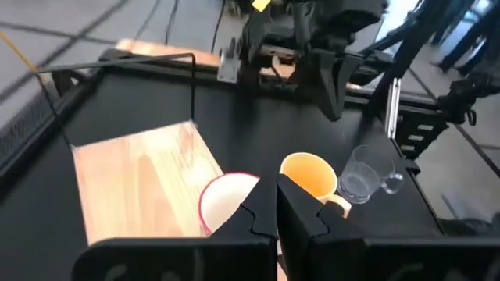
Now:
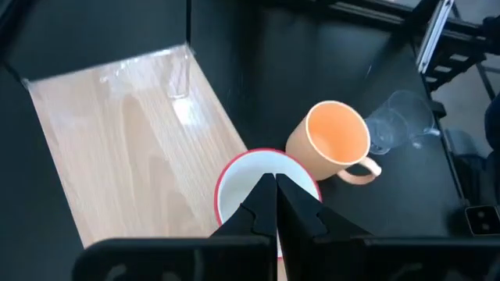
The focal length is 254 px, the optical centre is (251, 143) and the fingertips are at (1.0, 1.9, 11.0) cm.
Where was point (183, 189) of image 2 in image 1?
[180, 223]
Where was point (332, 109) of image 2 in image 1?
[304, 159]
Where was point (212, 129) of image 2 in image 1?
[206, 178]
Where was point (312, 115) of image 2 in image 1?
[286, 163]
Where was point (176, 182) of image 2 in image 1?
[175, 218]
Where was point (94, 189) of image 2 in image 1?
[108, 222]
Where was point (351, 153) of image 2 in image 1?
[324, 192]
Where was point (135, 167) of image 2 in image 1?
[143, 206]
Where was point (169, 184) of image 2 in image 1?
[168, 220]
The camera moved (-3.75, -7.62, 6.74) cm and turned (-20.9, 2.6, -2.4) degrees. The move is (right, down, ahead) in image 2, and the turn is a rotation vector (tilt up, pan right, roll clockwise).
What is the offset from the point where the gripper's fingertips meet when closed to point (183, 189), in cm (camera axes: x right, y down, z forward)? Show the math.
Same point in image 1: (180, 223)
Lens distortion: small
Without the rotation = (180, 223) rotated by (20.9, -2.6, 2.4) degrees = (169, 125)
Shift in y = 125 - 189 = -64 px
Pixels from centre = 125 - 143 = -18 px
Depth = (focal length · move down - pixels from centre · move ahead) / shift = (254 · (-7.62) - (-18) · 6.74) / (-64) = (-1935.48 - (-121.32)) / (-64) = -1814.16 / (-64) = 28.3 cm
Right of the camera = (x - centre x) · depth / focal length = (183 - 251) · 28.3 / 254 = -7.6 cm
Down from the camera = (y - centre y) · depth / focal length = (189 - 143) · 28.3 / 254 = 5.1 cm
Offset = (right, down, depth) - fingertips = (-7.6, 5.1, 28.3) - (1.0, 1.9, 11.0) = (-8.6, 3.2, 17.3) cm
Between the fingers? no
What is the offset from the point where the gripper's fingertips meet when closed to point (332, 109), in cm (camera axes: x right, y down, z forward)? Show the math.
Same point in image 1: (304, 159)
Lens distortion: small
Without the rotation = (304, 159) rotated by (20.9, -2.6, 2.4) degrees = (295, 66)
Shift in y = 66 - 109 = -43 px
Pixels from centre = 66 - 143 = -77 px
Depth = (focal length · move down - pixels from centre · move ahead) / shift = (254 · (-7.62) - (-77) · 6.74) / (-43) = (-1935.48 - (-518.98)) / (-43) = -1416.5 / (-43) = 32.9 cm
Right of the camera = (x - centre x) · depth / focal length = (332 - 251) · 32.9 / 254 = 10.5 cm
Down from the camera = (y - centre y) · depth / focal length = (109 - 143) · 32.9 / 254 = -4.4 cm
Offset = (right, down, depth) - fingertips = (10.5, -4.4, 32.9) - (1.0, 1.9, 11.0) = (9.5, -6.3, 21.9) cm
Between the fingers? no
